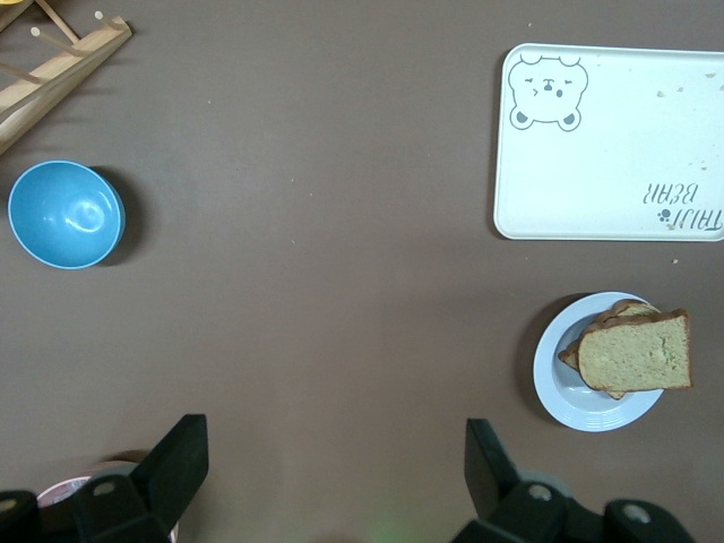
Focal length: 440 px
Need depth of the spot at (111, 449) from the camera.
Answer:
approximately 65.0 cm
So how far away from us is the spot at (425, 42) in this picture?
Answer:
approximately 59.2 cm
Straight-line distance, the spot at (111, 449) to the spot at (151, 311)?
Answer:
approximately 22.4 cm
Can you measure the spot at (93, 285) to the spot at (425, 42)?
Answer:
approximately 57.0 cm
